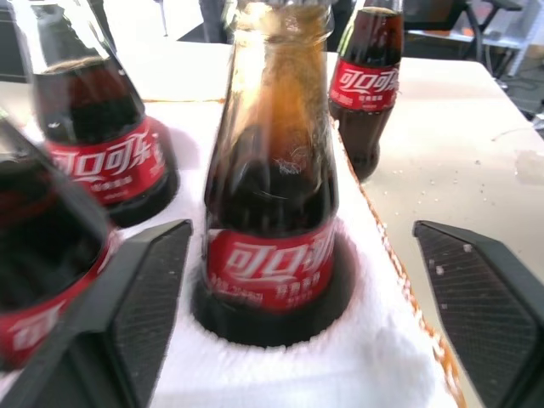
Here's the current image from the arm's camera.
the depth at the spot at x=369, y=41? (in cm) Leave out the unit.
24.3
What distance is the spot at x=312, y=336 from the camera at? (in cm) Leave out the unit.
11.5
Distance from camera: which is greater, the spot at x=442, y=386 or the spot at x=53, y=30?
spot at x=53, y=30
